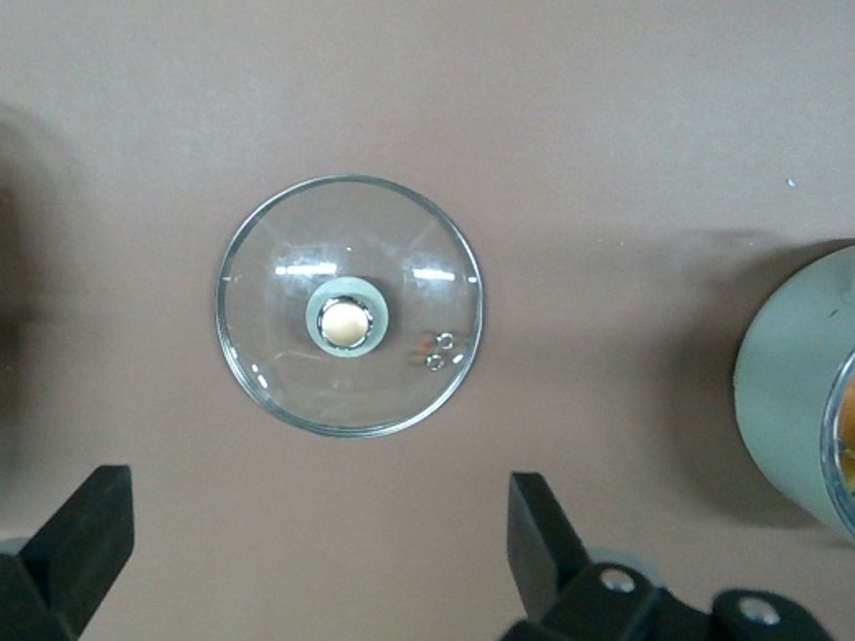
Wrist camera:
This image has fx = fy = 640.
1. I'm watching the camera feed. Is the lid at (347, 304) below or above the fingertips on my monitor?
above
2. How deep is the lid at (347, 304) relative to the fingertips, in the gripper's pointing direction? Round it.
36 centimeters
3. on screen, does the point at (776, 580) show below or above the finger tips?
below
